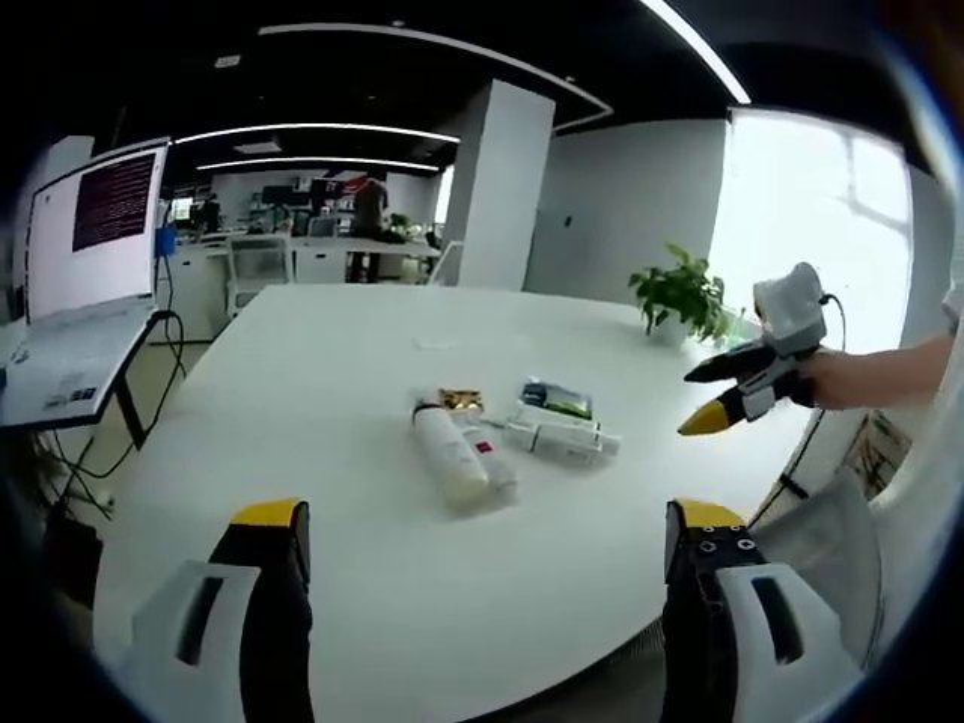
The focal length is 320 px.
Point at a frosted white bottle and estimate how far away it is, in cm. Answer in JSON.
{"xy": [463, 478], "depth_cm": 28.2}
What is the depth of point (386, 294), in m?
0.986
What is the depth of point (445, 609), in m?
0.183
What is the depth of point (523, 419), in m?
0.412
